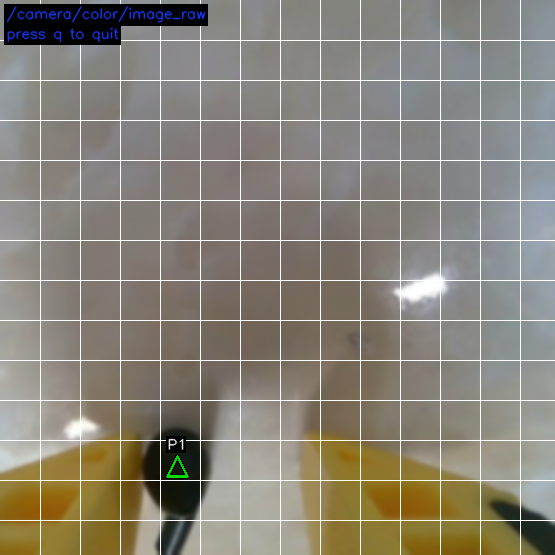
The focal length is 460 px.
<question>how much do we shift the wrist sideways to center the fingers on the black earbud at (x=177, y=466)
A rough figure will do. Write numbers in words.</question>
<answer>Nine millimetres to the left.</answer>
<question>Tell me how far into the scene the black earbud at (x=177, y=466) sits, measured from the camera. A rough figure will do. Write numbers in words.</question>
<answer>Eighty-seven millimetres.</answer>
